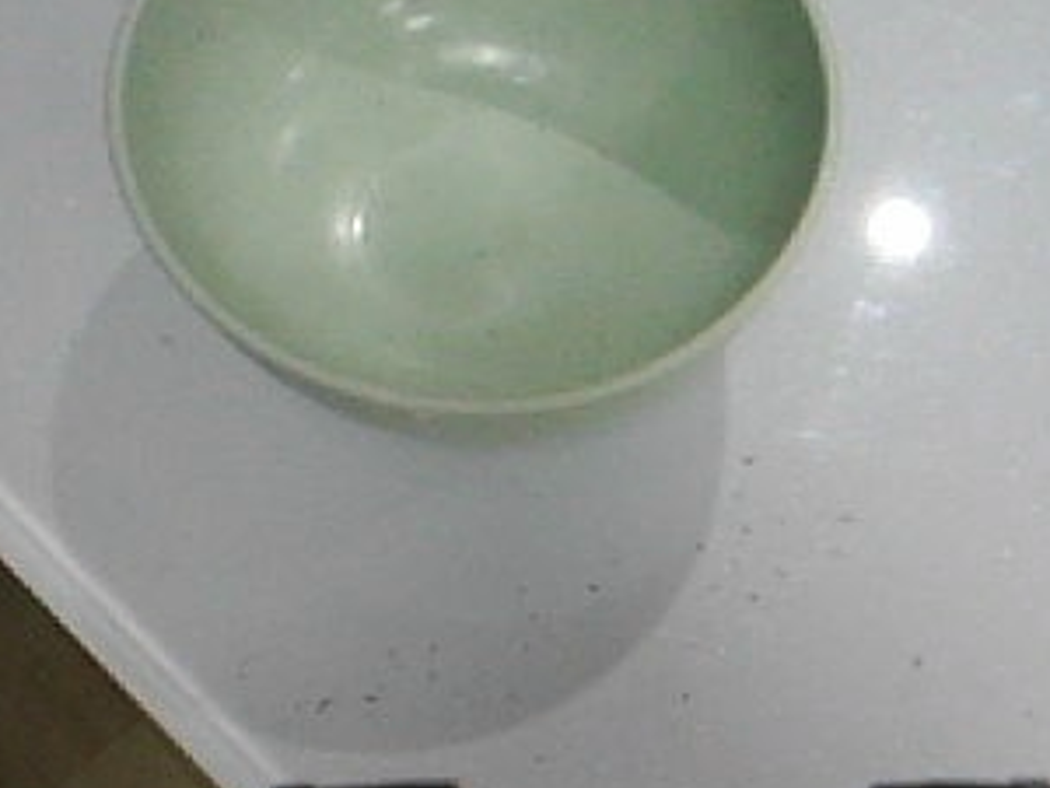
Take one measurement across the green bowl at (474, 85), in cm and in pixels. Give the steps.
Physical span ≈ 12.7 cm
Edge pixels: (113, 112), (824, 112)
Span in pixels = 824 - 113 = 711 px
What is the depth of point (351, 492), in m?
0.349
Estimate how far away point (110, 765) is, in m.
1.042
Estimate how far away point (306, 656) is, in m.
0.335
